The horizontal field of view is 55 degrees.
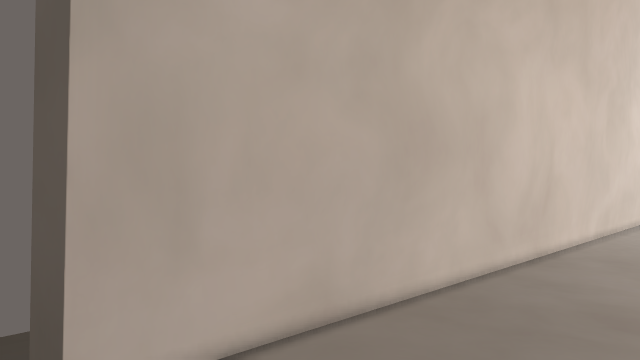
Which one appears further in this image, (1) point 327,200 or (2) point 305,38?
(1) point 327,200

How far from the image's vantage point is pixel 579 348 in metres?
1.23

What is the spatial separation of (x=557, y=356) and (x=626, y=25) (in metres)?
2.17

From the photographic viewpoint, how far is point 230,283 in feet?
3.52

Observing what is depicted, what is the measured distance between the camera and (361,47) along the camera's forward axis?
1301 millimetres

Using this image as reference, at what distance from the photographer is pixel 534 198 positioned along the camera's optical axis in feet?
6.99

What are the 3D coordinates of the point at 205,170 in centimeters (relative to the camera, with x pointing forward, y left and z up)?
(100.7, 18.8, 1.6)

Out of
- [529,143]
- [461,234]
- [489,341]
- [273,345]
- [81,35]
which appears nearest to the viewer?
[81,35]

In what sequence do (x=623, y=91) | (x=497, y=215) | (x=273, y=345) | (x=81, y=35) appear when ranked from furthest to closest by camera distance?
(x=623, y=91), (x=497, y=215), (x=273, y=345), (x=81, y=35)

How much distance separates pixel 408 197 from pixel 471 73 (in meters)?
0.44

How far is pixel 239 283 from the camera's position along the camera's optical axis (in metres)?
1.09

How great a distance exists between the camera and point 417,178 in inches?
59.89

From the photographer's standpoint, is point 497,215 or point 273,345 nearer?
point 273,345

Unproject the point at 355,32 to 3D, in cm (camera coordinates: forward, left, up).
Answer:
(128.1, -7.4, 30.9)

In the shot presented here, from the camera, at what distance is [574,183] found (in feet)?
8.02

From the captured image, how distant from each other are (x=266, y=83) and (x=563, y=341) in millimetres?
802

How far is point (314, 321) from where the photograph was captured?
1259 millimetres

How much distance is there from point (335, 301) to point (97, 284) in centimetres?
56.8

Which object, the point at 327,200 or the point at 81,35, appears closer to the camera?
the point at 81,35

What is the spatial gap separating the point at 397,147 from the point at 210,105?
56.9 centimetres

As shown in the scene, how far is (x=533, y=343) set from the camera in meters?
1.24

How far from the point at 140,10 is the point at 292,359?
0.63 meters

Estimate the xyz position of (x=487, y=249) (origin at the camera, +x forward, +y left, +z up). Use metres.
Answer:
(1.871, -0.512, -0.212)
